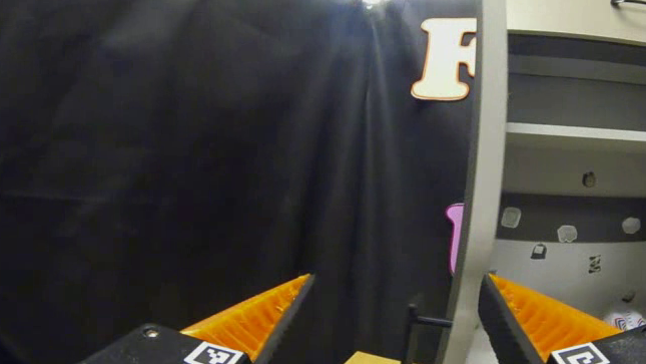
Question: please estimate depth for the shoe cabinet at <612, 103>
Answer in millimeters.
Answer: That's 471 millimeters.

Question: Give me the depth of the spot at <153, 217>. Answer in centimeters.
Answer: 48.7 centimeters.

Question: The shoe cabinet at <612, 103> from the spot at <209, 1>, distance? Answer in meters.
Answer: approx 0.878 meters

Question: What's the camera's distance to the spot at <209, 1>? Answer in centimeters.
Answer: Close to 47.4 centimeters.

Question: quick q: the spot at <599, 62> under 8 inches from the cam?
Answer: No

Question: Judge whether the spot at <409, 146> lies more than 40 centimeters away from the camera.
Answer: Yes

